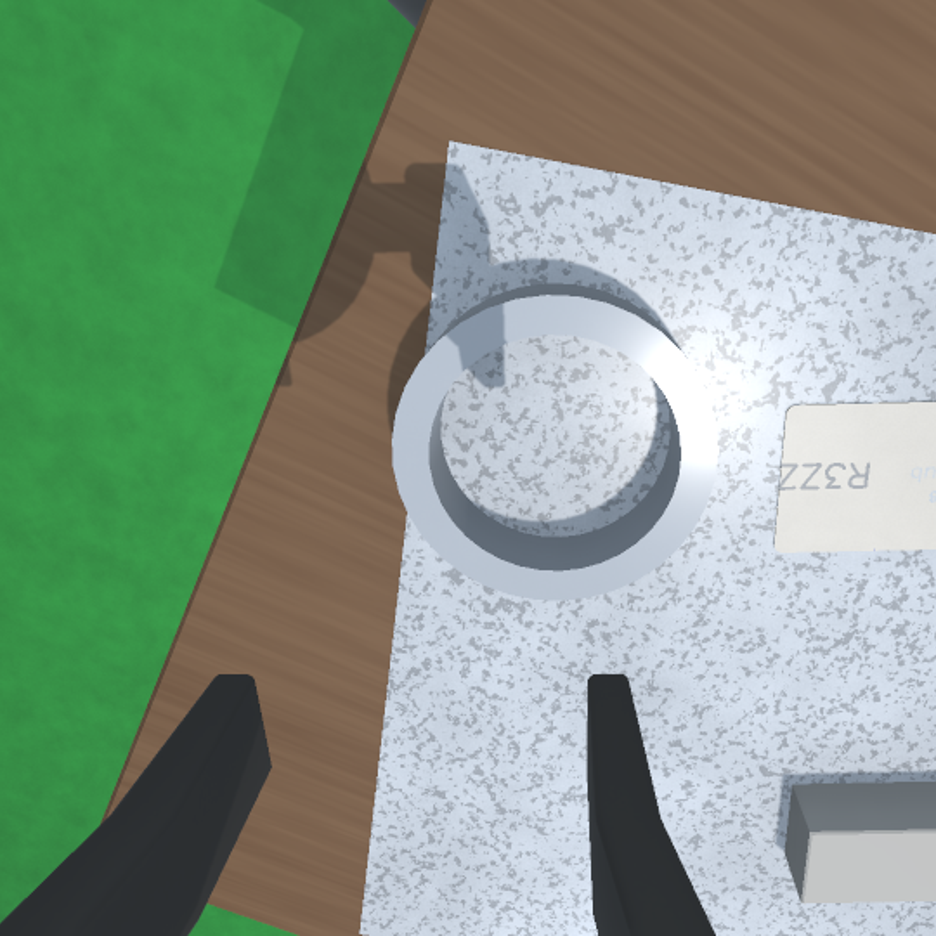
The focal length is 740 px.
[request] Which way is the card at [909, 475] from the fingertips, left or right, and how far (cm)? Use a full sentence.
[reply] The lateral shift required before the jaws line up with the card at [909, 475] is 14.1 centimeters right.
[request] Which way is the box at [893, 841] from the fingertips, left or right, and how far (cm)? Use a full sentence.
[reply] The lateral shift required before the jaws line up with the box at [893, 841] is 14.9 centimeters right.
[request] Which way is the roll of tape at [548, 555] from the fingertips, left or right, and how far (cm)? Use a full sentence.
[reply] The lateral shift required before the jaws line up with the roll of tape at [548, 555] is 2.0 centimeters right.
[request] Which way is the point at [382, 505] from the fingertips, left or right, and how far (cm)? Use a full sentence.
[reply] The lateral shift required before the jaws line up with the point at [382, 505] is 3.8 centimeters left.
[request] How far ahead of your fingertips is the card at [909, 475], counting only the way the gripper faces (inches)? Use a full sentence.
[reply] The axial distance from the jaws to the card at [909, 475] is 5.0 inches.
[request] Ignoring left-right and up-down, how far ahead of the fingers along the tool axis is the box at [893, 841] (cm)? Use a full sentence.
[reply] For the fingertips to be even with the box at [893, 841], the arm must advance 10.0 centimeters.
